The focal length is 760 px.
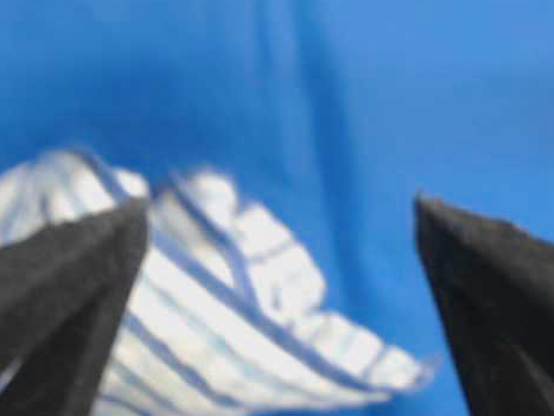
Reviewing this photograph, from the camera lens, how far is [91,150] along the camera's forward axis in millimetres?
335

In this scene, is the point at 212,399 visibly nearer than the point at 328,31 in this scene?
Yes

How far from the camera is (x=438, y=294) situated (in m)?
0.150

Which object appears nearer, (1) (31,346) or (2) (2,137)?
(1) (31,346)

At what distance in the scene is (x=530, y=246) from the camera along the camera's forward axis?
0.402ft

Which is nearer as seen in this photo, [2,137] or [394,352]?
[394,352]

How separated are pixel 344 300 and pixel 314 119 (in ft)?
0.287

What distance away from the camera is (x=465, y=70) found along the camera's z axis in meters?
0.361

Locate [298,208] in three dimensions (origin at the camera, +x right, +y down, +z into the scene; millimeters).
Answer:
(9, 0, 325)

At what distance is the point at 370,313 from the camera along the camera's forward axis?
30.4 centimetres

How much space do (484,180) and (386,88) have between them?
0.063 m

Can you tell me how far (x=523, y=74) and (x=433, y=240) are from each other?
0.238m

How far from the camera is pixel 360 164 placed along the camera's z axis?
33.6cm

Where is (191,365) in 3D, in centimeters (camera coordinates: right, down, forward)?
(-2.6, 4.8, 23.4)

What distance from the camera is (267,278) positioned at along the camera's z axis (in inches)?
11.10

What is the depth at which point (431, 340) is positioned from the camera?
299mm

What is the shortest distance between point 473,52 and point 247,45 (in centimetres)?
11.0

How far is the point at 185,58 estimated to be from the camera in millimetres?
360

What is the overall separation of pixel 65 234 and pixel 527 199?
0.246m

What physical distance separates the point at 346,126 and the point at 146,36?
10.8cm

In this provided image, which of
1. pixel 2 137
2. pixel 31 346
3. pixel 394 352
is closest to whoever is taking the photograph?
pixel 31 346

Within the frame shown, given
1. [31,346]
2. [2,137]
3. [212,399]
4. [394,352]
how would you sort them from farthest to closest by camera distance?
[2,137], [394,352], [212,399], [31,346]

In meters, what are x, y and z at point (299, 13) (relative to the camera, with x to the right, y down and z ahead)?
(0.011, -0.097, 0.375)
